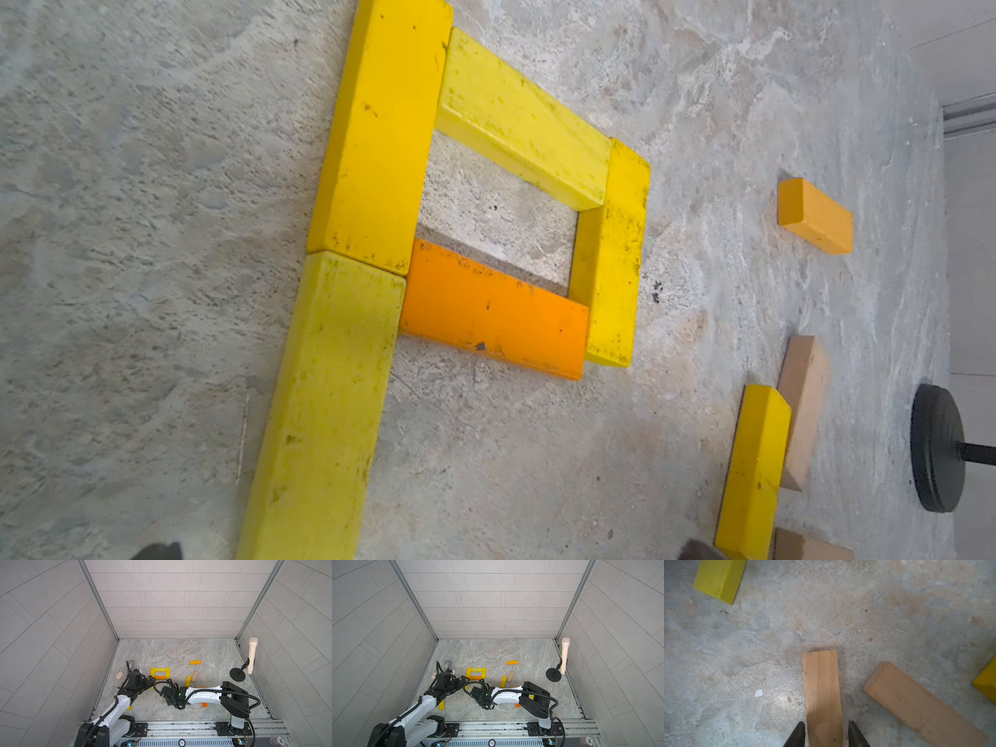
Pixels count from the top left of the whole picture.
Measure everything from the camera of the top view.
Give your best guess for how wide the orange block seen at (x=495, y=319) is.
Best guess: 1.0 inches.
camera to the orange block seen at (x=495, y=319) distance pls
It's about 6.8 inches away.
